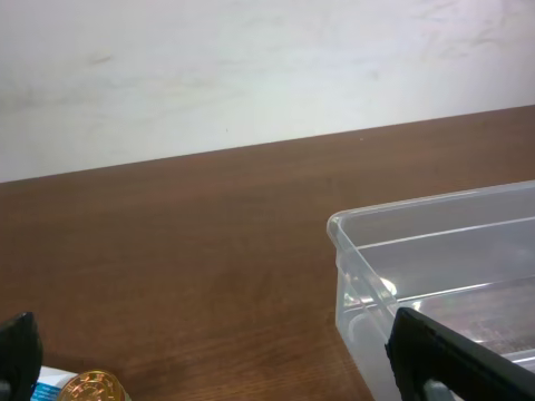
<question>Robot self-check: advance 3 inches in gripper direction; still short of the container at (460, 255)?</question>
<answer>Yes</answer>
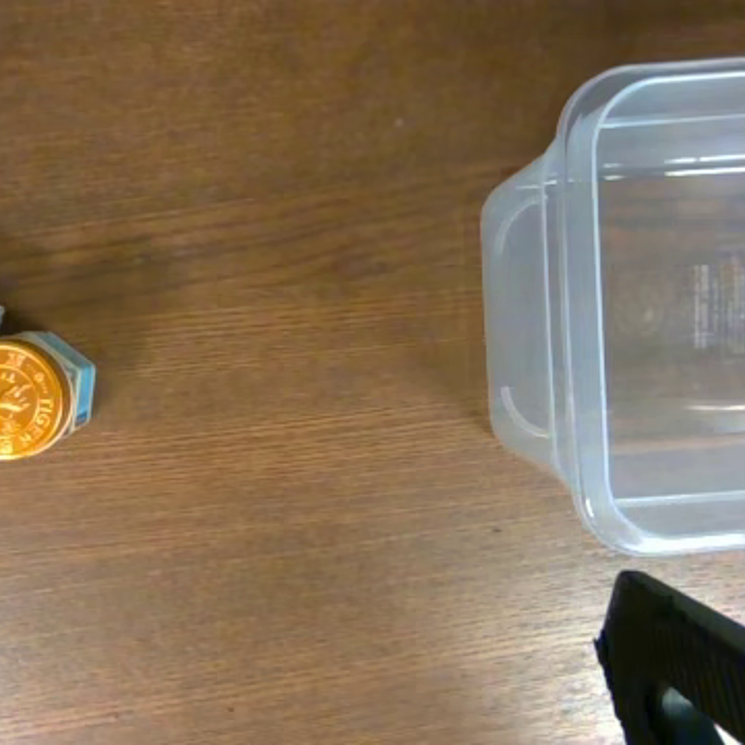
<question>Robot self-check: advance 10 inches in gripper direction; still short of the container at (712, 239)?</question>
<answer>No</answer>
